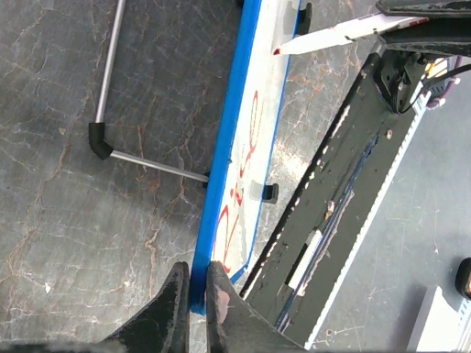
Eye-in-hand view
[INFO] tool tip to the marker: 14.4 cm
